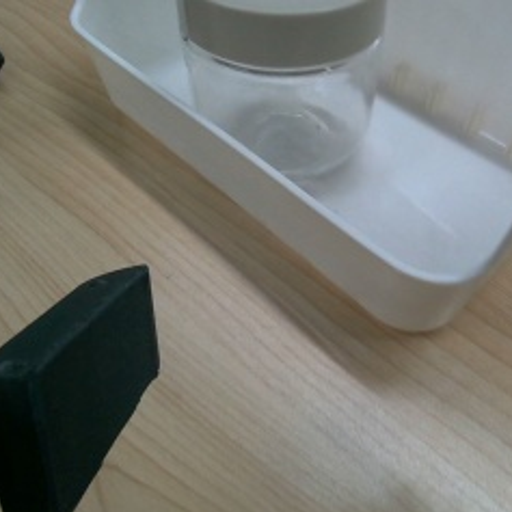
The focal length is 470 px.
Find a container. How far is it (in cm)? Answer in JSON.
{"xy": [281, 55], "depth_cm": 15.5}
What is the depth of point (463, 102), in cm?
24.6
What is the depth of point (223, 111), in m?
0.187
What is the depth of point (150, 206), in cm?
21.8
